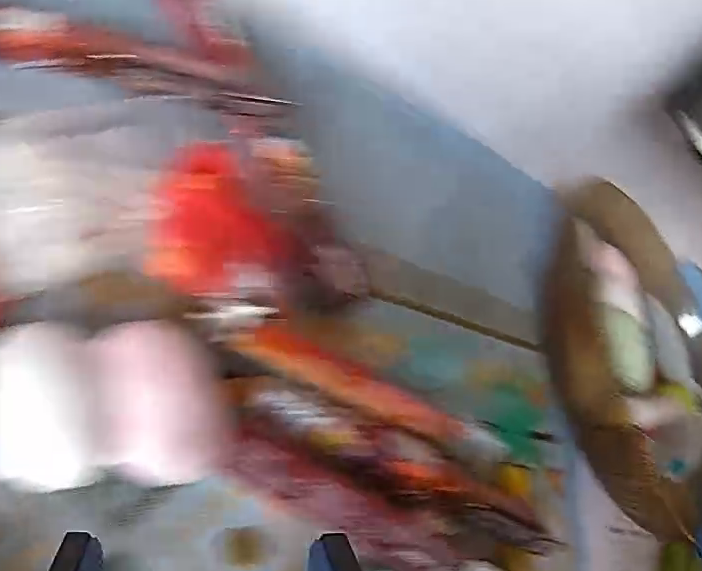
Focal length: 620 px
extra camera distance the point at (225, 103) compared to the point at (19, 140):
5 centimeters
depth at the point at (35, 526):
16 centimeters
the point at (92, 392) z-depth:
17 centimeters
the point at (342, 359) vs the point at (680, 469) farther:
the point at (680, 469)
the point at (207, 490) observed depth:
21 centimeters
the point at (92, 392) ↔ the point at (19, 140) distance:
10 centimeters
